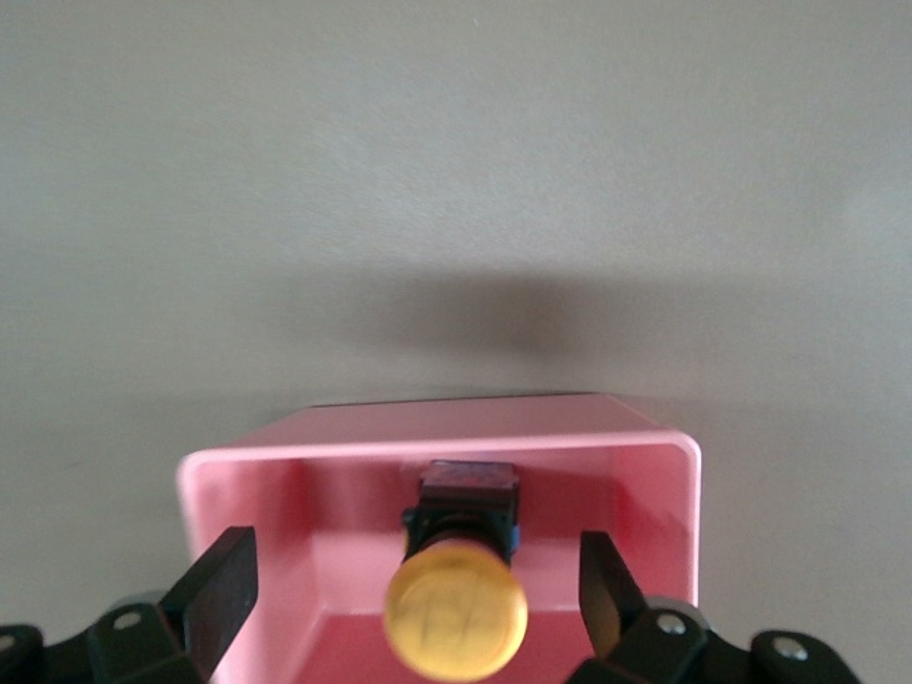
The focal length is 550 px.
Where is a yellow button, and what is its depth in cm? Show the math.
Position in the image: (458, 609)
Opposite edges: (385, 612), (526, 612)
Span in the image = 526 − 385 = 141 px
Actual span ≈ 3.8 cm
Distance = focal length × actual span / span in the image = 550 × 3.8 / 141 = 14.8 cm
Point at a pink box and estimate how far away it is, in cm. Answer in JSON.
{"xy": [324, 480], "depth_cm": 22.6}
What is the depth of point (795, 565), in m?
0.22
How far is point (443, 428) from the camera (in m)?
0.17
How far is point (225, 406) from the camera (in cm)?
22.6
